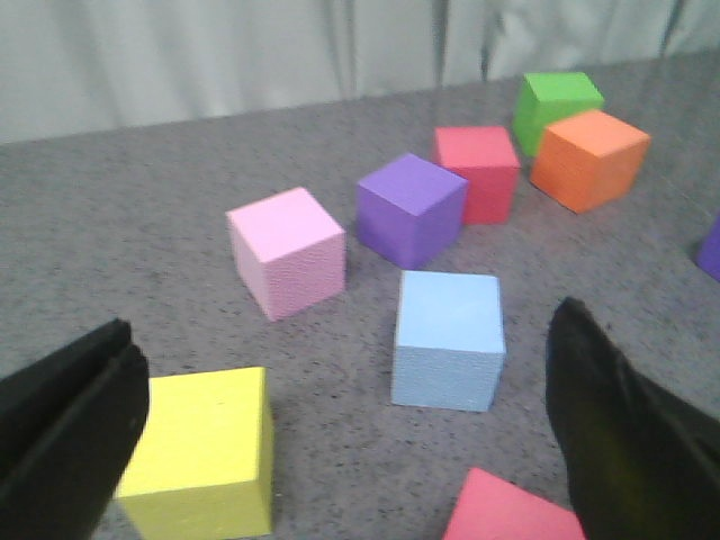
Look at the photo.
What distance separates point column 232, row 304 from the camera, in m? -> 0.406 m
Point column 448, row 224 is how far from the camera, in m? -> 0.427 m
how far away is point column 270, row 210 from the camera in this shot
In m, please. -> 0.393 m
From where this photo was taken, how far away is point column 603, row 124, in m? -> 0.477 m
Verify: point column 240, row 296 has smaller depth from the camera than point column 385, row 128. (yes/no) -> yes
